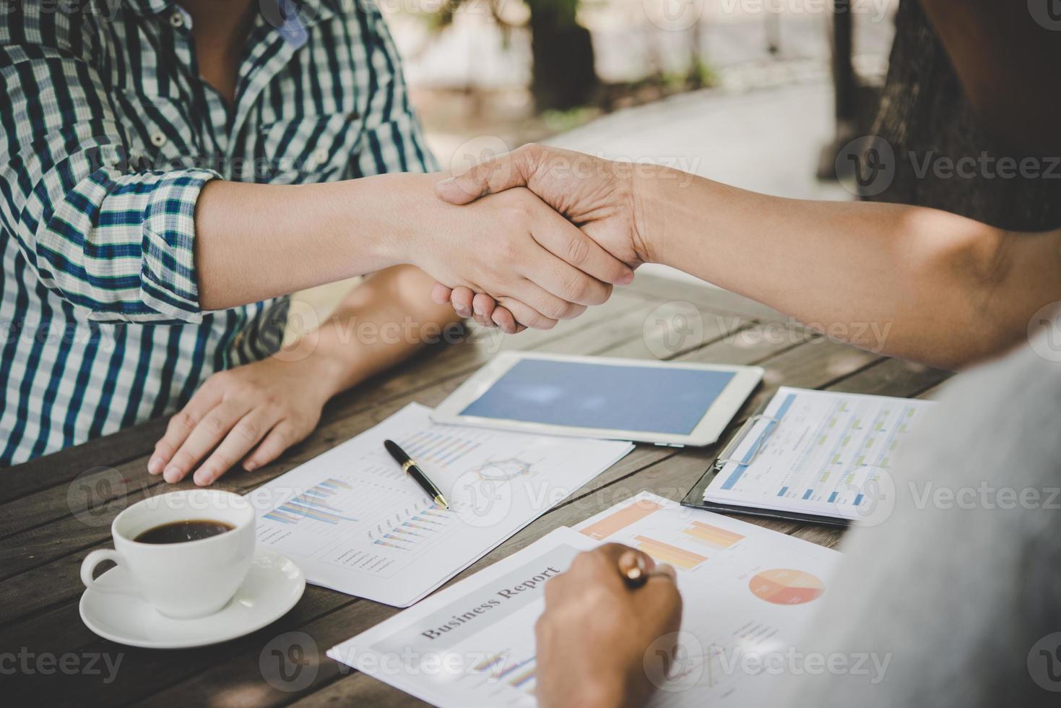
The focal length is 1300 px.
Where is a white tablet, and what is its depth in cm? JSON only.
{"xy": [603, 396], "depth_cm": 110.2}
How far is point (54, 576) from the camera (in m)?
0.88
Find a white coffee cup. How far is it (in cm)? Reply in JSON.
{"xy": [180, 561], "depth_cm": 78.2}
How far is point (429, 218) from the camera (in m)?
1.10
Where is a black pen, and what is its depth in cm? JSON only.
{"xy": [415, 472], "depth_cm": 97.3}
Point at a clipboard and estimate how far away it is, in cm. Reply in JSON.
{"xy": [749, 511], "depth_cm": 89.9}
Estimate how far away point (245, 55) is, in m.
1.25
